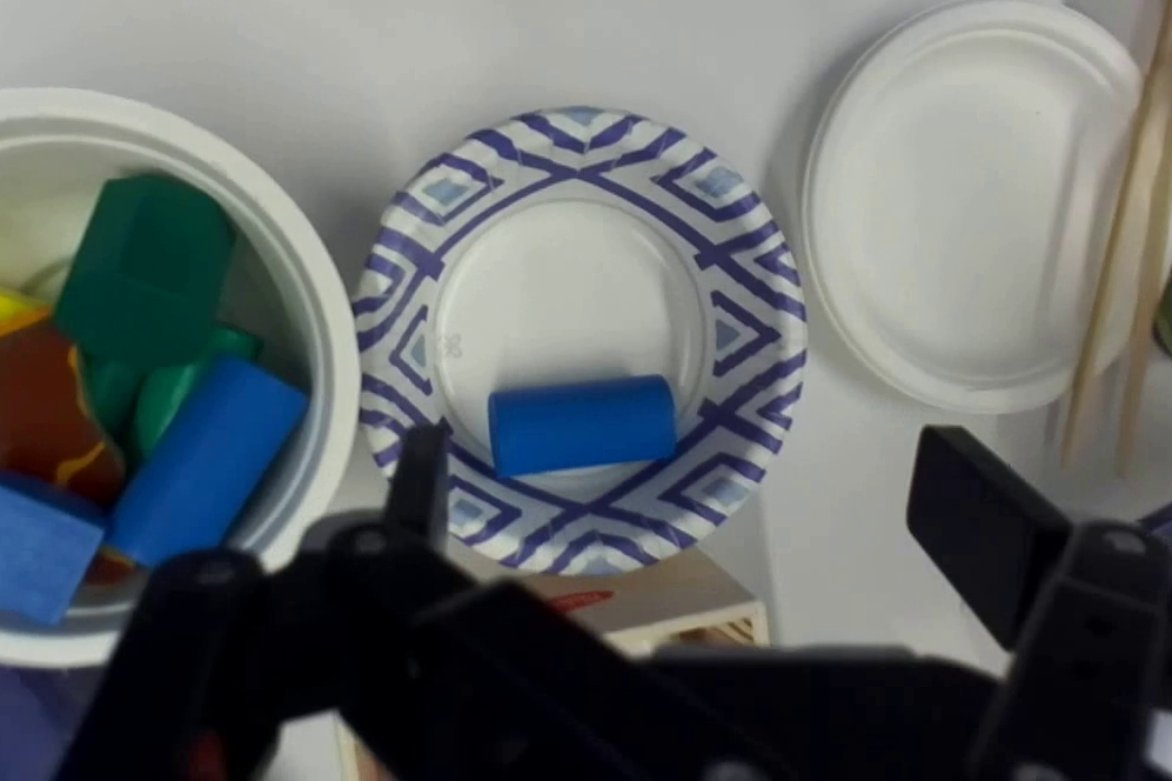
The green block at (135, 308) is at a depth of 9 in.
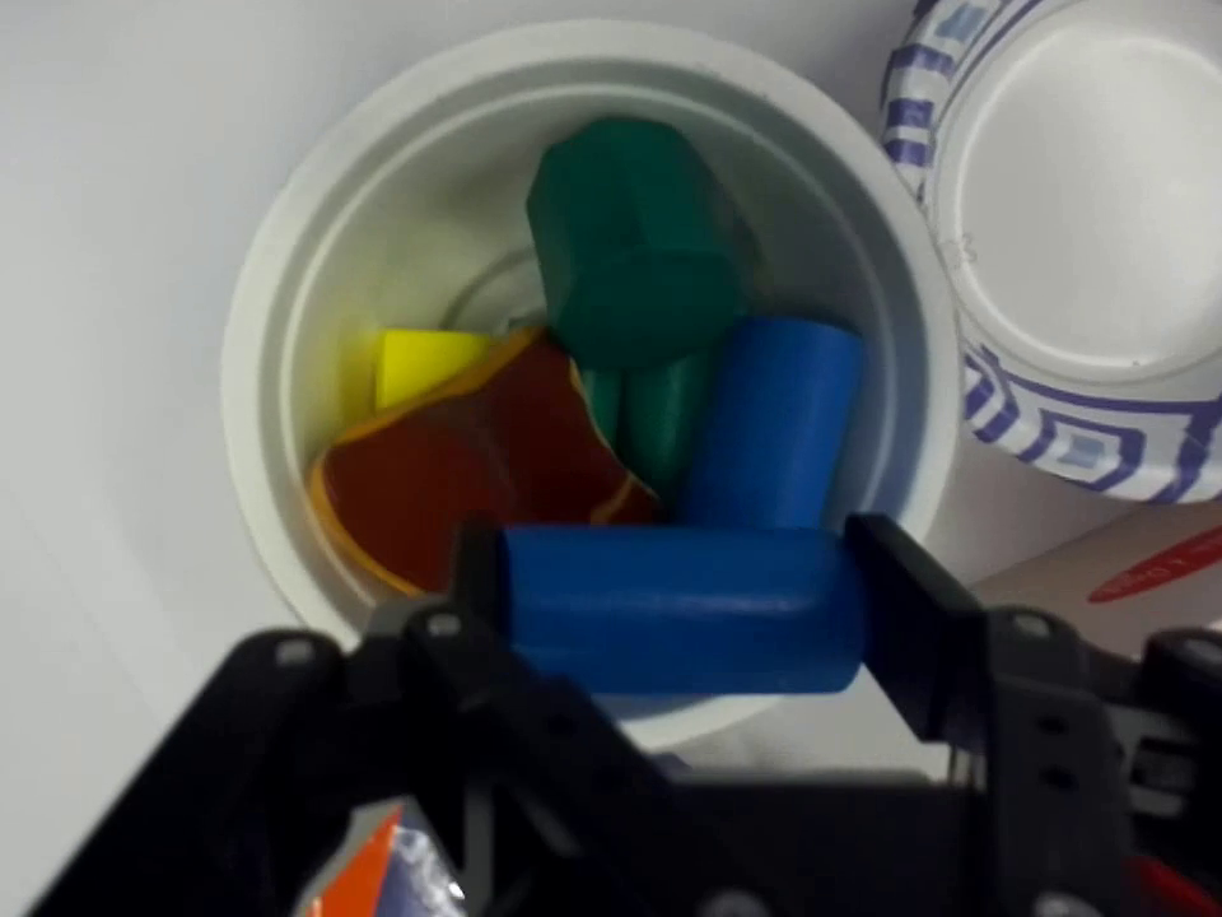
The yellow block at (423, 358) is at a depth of 8 in.
